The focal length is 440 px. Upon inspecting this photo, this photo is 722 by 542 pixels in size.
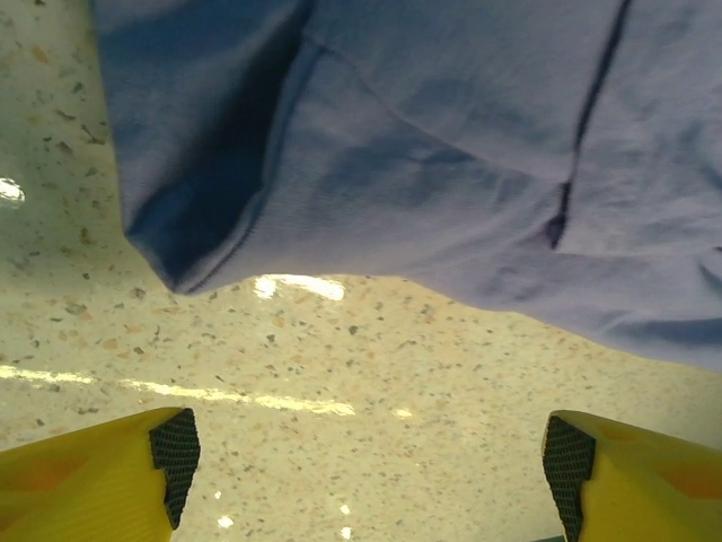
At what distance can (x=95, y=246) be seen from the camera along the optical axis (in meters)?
0.098

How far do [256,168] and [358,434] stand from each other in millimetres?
129

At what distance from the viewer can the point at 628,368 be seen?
258 millimetres

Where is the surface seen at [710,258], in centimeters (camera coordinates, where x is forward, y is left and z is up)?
(17.1, -13.7, 0.5)

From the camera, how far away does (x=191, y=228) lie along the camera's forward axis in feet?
0.313

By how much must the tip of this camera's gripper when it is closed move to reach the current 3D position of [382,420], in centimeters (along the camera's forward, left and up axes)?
(9.4, -0.8, -3.0)

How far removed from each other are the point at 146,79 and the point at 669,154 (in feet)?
0.479

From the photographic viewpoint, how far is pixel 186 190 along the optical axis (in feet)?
0.312

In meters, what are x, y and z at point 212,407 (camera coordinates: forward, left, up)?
(0.143, 0.048, -0.045)

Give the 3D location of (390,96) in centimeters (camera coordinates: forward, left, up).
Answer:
(10.4, -0.7, 4.1)

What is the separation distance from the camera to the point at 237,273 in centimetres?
10.1

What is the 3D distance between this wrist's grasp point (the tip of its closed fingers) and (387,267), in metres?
0.048

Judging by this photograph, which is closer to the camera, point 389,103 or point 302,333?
point 389,103

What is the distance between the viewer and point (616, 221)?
0.461 ft

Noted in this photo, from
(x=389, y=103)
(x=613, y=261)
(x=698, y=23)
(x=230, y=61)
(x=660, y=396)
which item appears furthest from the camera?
(x=660, y=396)

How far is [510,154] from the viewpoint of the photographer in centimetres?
12.4

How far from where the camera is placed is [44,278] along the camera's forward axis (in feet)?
0.323

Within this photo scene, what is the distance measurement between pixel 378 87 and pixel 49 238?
0.080m

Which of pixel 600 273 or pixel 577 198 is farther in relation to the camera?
pixel 600 273

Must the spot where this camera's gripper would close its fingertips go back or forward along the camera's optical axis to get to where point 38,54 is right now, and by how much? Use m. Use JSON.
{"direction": "back", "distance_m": 0.017}

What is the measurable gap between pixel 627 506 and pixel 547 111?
98 mm

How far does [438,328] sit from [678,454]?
98mm

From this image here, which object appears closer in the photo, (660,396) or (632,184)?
(632,184)

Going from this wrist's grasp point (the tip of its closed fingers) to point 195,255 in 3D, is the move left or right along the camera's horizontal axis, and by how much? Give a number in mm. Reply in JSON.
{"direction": "left", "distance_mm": 37}

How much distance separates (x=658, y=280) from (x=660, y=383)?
0.555 feet

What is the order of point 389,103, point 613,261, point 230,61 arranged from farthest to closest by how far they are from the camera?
point 613,261 > point 389,103 > point 230,61

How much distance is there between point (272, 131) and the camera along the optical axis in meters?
0.094
